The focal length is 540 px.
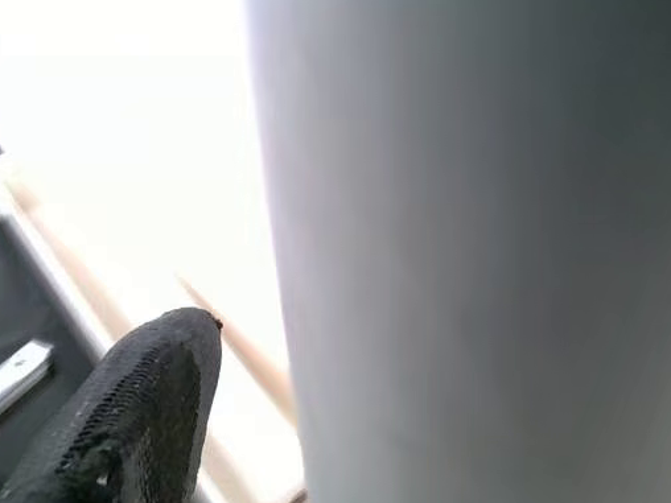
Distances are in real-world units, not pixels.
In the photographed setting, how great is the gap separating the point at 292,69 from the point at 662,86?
0.025 m

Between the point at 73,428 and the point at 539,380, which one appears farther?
the point at 73,428

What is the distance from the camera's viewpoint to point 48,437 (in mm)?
64

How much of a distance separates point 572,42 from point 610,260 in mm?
14

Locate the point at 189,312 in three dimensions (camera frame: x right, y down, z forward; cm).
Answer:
(-2.6, 1.1, 9.4)

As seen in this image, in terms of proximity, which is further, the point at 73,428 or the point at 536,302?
the point at 73,428

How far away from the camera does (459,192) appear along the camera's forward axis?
3.7 centimetres

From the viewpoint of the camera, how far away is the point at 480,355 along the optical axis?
0.134 feet

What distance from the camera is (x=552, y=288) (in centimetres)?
3.7

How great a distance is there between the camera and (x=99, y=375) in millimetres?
73

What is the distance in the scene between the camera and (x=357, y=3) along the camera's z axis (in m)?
0.036

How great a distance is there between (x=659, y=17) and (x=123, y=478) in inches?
2.60

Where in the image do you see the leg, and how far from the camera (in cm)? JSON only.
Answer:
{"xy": [490, 267], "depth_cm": 3.8}

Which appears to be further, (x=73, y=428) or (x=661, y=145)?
(x=73, y=428)

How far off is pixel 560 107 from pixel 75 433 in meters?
0.062

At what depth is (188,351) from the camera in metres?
0.079

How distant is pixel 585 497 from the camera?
4.6cm

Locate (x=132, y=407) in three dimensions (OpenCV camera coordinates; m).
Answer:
(-0.026, 0.020, 0.067)
